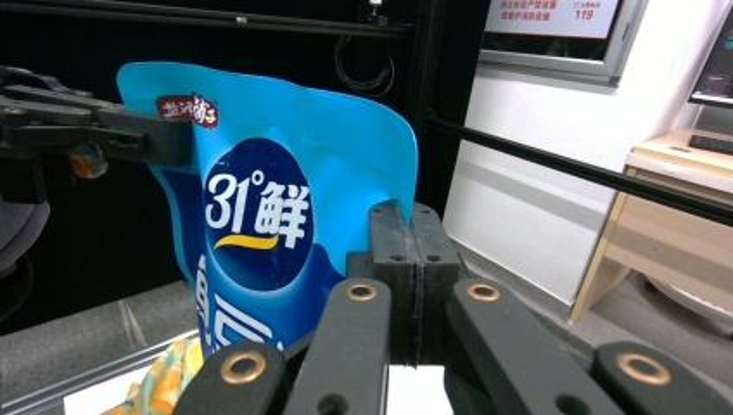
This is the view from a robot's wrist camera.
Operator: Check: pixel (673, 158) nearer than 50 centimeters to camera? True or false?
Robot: False.
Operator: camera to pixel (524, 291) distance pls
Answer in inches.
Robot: About 64.0 inches.
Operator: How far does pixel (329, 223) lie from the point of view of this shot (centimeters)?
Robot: I'd say 13.7 centimeters.
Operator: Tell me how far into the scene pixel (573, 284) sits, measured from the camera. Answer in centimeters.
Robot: It's about 146.5 centimeters away.
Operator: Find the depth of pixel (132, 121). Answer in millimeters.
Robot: The depth is 164 millimeters.
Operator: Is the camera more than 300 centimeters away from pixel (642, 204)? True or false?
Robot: False.
